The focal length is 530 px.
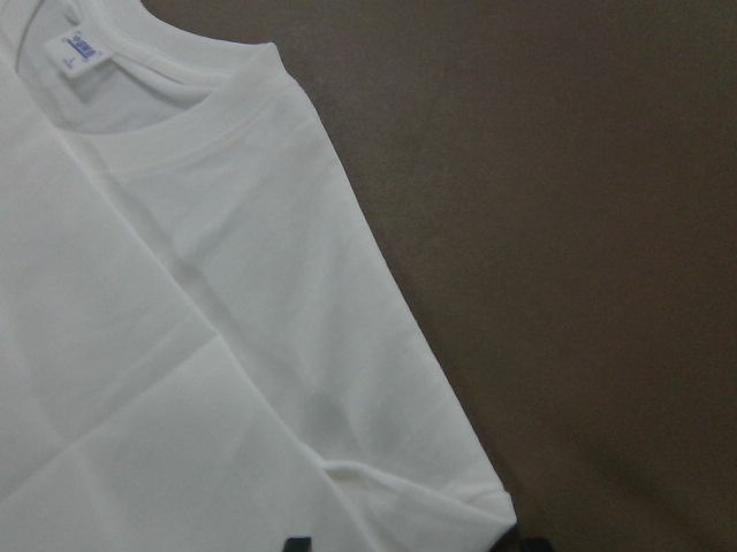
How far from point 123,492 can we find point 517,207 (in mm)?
167

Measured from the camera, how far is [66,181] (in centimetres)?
23.0

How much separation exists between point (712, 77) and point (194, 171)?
20.6cm

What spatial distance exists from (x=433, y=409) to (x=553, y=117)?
0.121 meters

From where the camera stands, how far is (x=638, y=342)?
16.9cm

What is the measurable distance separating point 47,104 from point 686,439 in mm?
293

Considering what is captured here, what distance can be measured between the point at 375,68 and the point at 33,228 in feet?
0.524

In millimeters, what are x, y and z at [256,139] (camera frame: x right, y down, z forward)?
(-47, -56, 221)

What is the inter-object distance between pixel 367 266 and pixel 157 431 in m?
0.092

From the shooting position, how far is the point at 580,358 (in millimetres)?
170

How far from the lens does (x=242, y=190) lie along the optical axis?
0.214 m

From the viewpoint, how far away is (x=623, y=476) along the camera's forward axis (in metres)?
0.156

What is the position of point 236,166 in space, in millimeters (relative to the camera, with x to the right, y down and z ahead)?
(-55, -44, 218)

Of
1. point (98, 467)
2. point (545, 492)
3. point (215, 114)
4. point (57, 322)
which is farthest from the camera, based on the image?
point (215, 114)

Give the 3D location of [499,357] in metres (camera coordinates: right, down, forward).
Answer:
(0.042, 0.027, 0.175)

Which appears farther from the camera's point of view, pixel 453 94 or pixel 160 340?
pixel 453 94

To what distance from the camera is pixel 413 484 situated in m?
0.162

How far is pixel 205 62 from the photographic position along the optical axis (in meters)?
0.243

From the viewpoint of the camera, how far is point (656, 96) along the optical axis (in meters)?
0.201

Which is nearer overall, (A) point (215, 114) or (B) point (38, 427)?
(B) point (38, 427)

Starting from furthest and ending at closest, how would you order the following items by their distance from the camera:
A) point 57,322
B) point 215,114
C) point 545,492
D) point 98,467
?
point 215,114 → point 57,322 → point 98,467 → point 545,492

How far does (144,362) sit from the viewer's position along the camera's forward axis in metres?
0.192

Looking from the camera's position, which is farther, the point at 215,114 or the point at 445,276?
the point at 215,114
